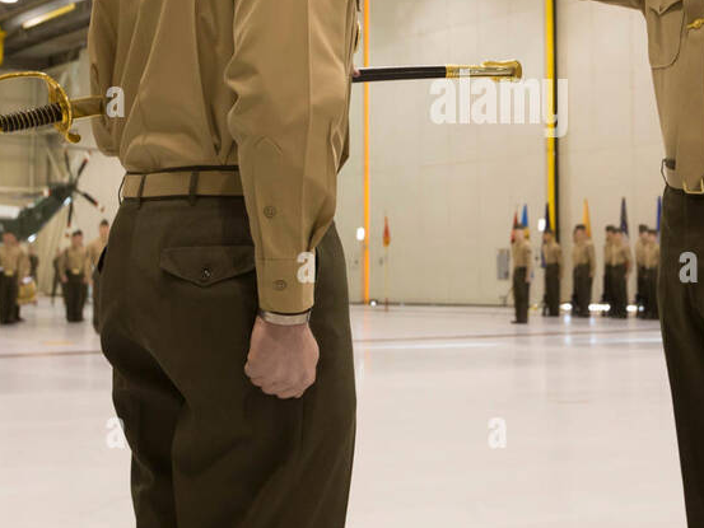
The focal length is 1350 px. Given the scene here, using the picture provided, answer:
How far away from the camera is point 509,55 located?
2363 cm

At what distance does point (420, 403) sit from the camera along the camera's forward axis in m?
8.49

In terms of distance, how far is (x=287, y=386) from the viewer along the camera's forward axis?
1.87 meters

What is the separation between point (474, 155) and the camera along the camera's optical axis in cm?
2492

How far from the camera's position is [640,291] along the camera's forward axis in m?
20.3

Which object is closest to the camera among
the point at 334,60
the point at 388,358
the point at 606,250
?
the point at 334,60

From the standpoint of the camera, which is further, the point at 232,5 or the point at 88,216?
the point at 88,216

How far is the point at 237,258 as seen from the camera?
1925 mm

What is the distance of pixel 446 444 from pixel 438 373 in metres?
4.16

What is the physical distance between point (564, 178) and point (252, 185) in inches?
852

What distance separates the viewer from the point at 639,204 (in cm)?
2135

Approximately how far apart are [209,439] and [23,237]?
76.9ft

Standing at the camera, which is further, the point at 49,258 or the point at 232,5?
the point at 49,258

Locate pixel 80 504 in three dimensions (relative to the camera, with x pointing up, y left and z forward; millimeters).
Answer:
(-874, 981, 5173)

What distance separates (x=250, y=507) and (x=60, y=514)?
3.23 meters

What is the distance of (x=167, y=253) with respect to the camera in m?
1.95

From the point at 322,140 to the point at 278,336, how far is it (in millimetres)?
271

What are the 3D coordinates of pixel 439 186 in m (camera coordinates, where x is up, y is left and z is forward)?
(1.48, -1.67, 25.71)

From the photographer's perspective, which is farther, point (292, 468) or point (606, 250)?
point (606, 250)

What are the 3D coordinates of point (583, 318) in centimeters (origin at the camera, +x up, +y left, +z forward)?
(-86, -363, 2106)

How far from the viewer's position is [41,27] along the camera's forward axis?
33836mm

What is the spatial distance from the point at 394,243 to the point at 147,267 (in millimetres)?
25149

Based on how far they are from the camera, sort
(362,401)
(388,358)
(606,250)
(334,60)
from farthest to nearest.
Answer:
(606,250), (388,358), (362,401), (334,60)
